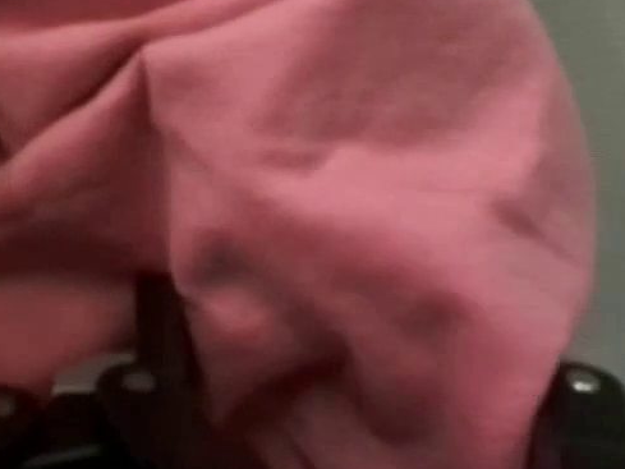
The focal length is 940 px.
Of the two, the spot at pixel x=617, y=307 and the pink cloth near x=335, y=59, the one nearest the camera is the pink cloth near x=335, y=59.
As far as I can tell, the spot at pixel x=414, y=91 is 139 mm from the camera.
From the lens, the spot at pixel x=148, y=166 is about 140 mm away.
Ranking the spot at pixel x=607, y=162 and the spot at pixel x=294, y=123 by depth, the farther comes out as the spot at pixel x=607, y=162.
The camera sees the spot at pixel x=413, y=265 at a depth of 132 mm.
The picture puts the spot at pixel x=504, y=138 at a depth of 139 mm.
